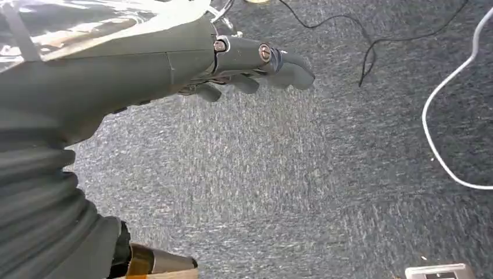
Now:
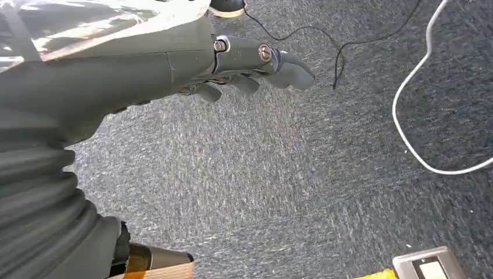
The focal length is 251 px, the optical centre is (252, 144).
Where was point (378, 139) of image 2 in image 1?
[403, 144]
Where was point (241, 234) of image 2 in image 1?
[251, 226]
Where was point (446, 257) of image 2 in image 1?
[464, 274]
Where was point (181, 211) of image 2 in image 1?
[193, 196]
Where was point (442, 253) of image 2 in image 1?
[459, 270]
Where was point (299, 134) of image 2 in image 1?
[319, 131]
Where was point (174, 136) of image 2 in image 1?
[192, 121]
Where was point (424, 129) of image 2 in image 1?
[455, 137]
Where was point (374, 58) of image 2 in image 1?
[408, 57]
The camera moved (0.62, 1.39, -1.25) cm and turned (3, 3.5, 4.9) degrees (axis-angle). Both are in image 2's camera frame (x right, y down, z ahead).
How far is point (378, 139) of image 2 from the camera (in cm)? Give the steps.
Same point in image 1: (403, 144)
Lens distortion: small
Corrected for the turn = (403, 144) rotated by (-3, -3.5, -4.9) degrees = (383, 145)
Disparity in y = 145 - 139 = 6 px, too small to triangulate
Estimated depth ≈ 62.7 cm
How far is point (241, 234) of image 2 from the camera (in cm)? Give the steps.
Same point in image 1: (251, 226)
Lens distortion: small
Corrected for the turn = (251, 226) rotated by (-3, -3.5, -4.9) degrees = (243, 241)
Disparity in y = 241 - 234 = 7 px, too small to triangulate
Estimated depth ≈ 63.8 cm
